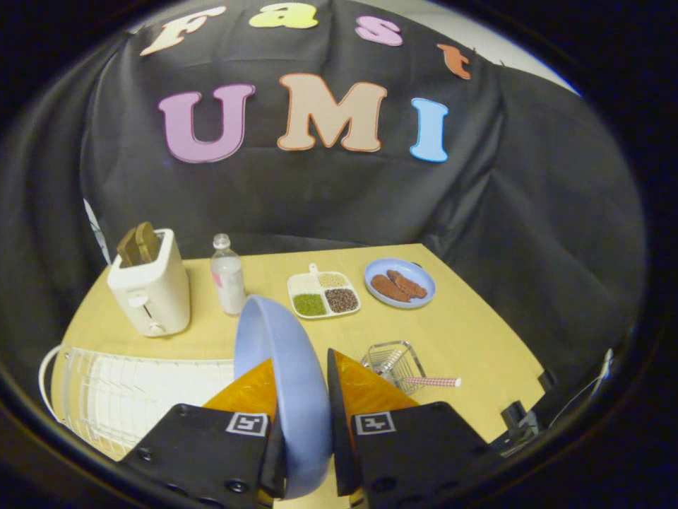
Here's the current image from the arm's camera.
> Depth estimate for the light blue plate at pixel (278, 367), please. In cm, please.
8.9 cm
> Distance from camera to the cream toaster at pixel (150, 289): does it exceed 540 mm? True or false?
false
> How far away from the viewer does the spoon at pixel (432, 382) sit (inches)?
9.5 in
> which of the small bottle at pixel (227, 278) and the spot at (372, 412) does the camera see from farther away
the small bottle at pixel (227, 278)
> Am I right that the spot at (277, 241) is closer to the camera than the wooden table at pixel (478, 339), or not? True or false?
false
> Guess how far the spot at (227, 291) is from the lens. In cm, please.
41.6 cm
